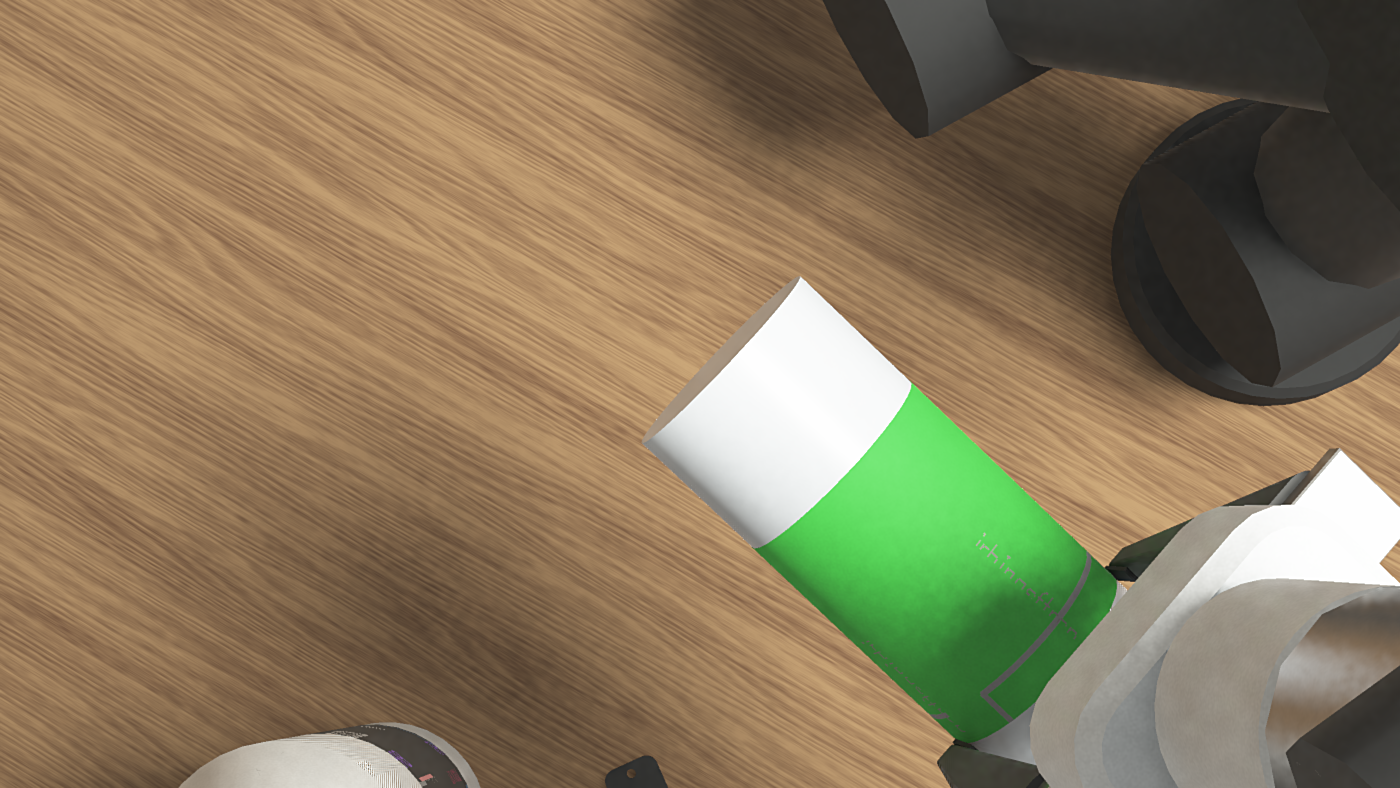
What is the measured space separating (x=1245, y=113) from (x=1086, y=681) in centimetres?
46.6

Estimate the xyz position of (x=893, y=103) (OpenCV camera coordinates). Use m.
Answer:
(0.074, -0.111, 0.814)

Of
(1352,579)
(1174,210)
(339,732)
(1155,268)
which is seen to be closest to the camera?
(1352,579)

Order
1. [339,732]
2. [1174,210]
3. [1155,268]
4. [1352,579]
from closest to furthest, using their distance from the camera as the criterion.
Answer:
[1352,579], [339,732], [1174,210], [1155,268]

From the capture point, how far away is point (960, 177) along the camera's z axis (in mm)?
958

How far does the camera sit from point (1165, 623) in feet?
1.373

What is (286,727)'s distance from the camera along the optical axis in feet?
3.046

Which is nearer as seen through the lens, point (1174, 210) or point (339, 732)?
point (339, 732)

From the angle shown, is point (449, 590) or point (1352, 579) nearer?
point (1352, 579)

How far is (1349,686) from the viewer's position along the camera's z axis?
336mm

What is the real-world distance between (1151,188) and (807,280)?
0.168 m

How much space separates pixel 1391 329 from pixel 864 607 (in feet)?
1.509

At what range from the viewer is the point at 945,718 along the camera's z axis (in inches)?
21.70

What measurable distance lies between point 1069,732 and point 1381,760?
5.57 inches

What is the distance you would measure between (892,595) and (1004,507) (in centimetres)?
3.7

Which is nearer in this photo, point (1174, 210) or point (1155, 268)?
point (1174, 210)

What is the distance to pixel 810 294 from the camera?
544 mm

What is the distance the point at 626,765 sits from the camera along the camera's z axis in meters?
0.923

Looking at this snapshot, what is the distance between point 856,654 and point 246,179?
1.136ft

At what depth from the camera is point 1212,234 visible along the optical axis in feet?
2.667

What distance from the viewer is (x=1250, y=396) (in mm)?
916

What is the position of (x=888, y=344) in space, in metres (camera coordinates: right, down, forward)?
(0.084, -0.022, 0.948)

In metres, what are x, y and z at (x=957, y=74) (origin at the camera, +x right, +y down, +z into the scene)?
(0.092, -0.114, 0.760)
